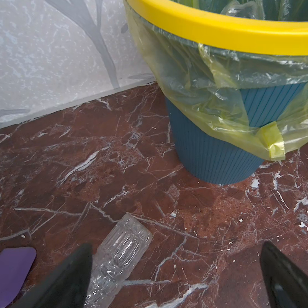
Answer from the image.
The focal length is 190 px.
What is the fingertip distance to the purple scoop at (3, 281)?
36.3 cm
